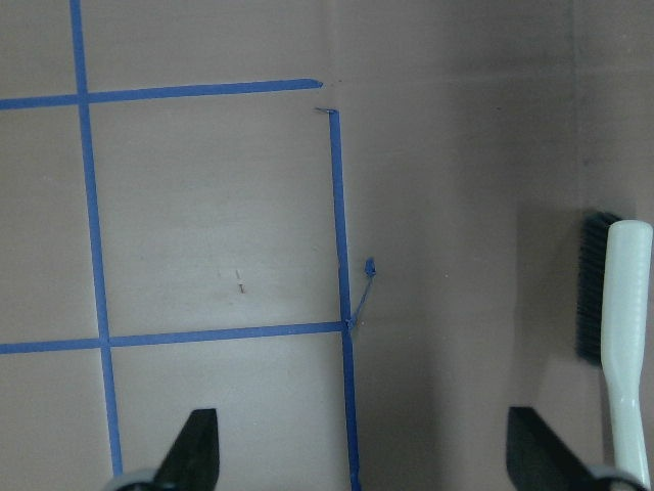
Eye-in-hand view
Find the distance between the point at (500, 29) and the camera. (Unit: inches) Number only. 18.1
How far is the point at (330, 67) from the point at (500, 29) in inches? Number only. 6.6
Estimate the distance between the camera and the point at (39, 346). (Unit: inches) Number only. 18.5
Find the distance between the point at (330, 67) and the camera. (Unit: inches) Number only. 18.1
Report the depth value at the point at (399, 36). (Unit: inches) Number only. 18.0
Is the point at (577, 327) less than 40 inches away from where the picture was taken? yes
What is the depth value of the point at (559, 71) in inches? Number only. 18.2
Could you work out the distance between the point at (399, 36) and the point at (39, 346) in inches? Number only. 18.4
